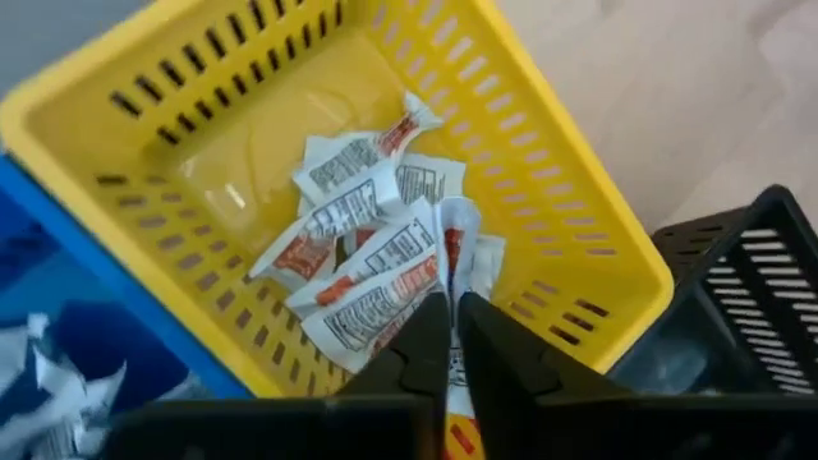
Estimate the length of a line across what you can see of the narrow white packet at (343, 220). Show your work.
True size: about 5.3 cm
Edges: (275, 279), (394, 178)
Size in pixels = sqrt((394 - 275)^2 + (279 - 178)^2) = 156 px
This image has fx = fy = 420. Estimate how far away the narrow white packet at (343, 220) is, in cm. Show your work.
Distance from the camera = focal length * true size / size in pixels = 420 * 5.3 / 156 = 14.3 cm
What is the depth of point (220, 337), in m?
0.10
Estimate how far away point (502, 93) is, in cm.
12.7
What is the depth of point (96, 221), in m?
0.09
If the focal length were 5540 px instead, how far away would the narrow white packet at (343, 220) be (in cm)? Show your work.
Distance from the camera = focal length * true size / size in pixels = 5540 * 5.3 / 156 = 188.2 cm
